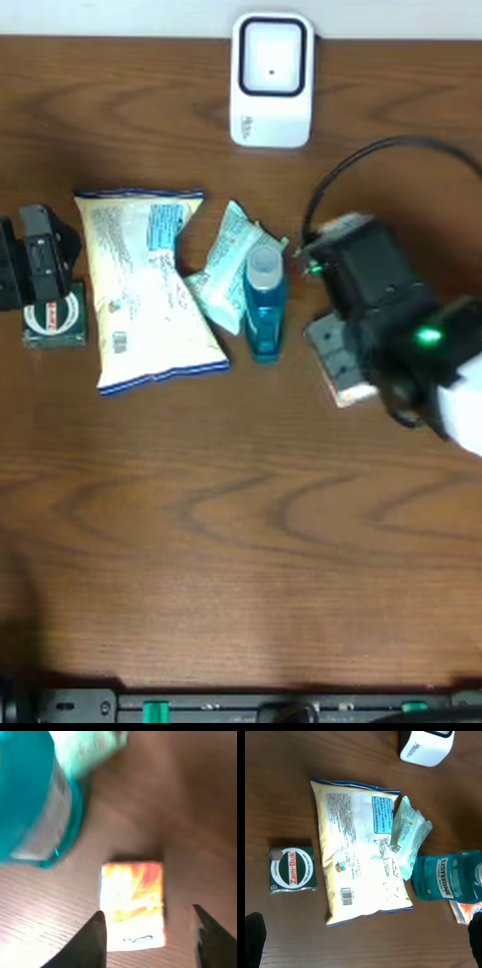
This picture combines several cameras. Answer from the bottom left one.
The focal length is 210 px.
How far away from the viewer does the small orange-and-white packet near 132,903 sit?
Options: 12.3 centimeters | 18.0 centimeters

18.0 centimeters

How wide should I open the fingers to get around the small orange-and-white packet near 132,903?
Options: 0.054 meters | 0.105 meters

0.054 meters

